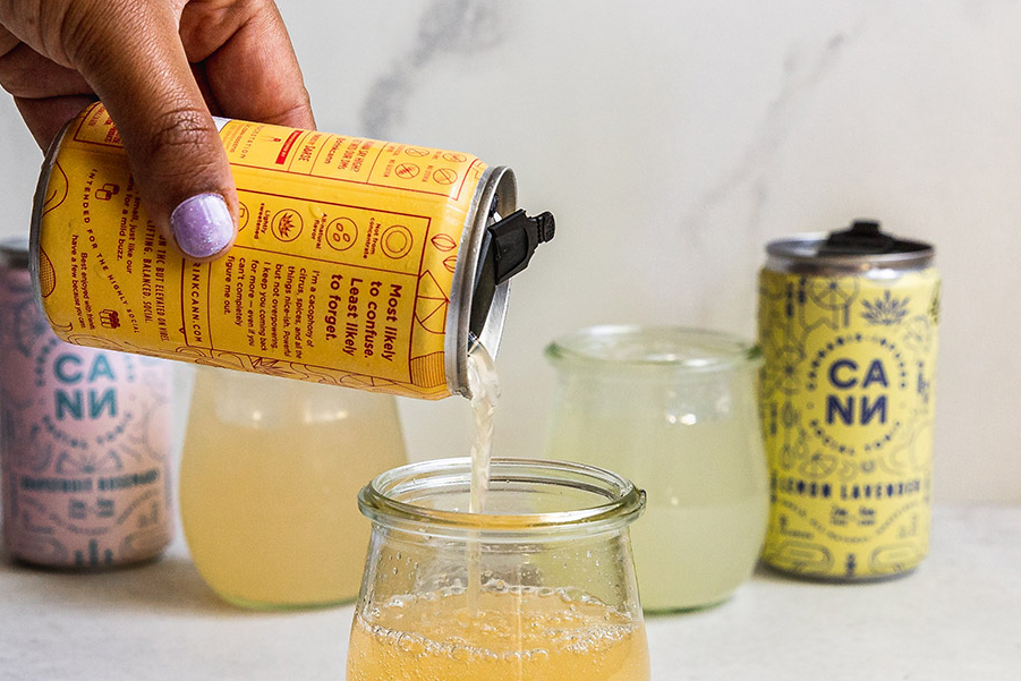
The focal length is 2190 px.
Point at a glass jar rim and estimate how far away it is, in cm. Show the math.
Pixel: (507, 474)
Opposite edges: (357, 499), (643, 501)
Apparent span = sqrt((643 - 357)^2 + (501 - 499)^2) = 286 px
Real span ≈ 7.1 cm
Distance = focal length * real span / apparent span = 2190 * 7.1 / 286 = 54.4 cm
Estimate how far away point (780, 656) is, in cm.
66.1
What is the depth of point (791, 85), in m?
0.776
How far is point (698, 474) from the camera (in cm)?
68.9
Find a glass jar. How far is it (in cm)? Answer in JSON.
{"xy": [500, 647], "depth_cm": 51.1}
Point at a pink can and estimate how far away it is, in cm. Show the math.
Pixel: (75, 437)
Opposite edges: (11, 240), (117, 565)
Apparent span = sqrt((117 - 11)^2 + (565 - 240)^2) = 342 px
Real span ≈ 11.4 cm
Distance = focal length * real span / apparent span = 2190 * 11.4 / 342 = 73.0 cm
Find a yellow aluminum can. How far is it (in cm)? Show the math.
Pixel: (292, 258)
Opposite edges: (31, 241), (521, 266)
Apparent span = sqrt((521 - 31)^2 + (266 - 241)^2) = 491 px
Real span ≈ 11.5 cm
Distance = focal length * real span / apparent span = 2190 * 11.5 / 491 = 51.3 cm
